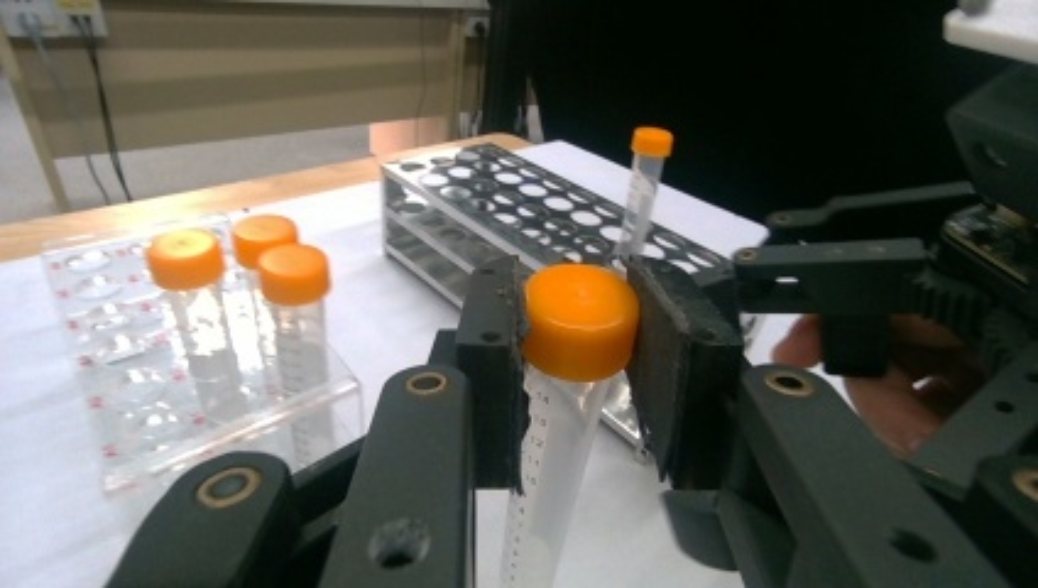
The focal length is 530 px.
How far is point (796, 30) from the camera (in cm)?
97.3
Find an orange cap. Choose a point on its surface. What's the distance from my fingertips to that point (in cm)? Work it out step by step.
Where the fingertips would meet: pixel (567, 324), depth: about 11.2 cm
Orange cap: pixel (184, 253), depth: about 16.0 cm
Forward = object depth - fingertip depth = 16.0 - 11.2 = 4.8 cm
Right of the fingertips: about -11.1 cm
Down from the fingertips: about -1.8 cm
Straight-line distance = sqrt(forward^2 + right^2 + down^2) = sqrt(4.8^2 + (-11.1)^2 + (-1.8)^2) = 12.2 cm
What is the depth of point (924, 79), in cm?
85.3
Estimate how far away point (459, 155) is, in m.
0.390
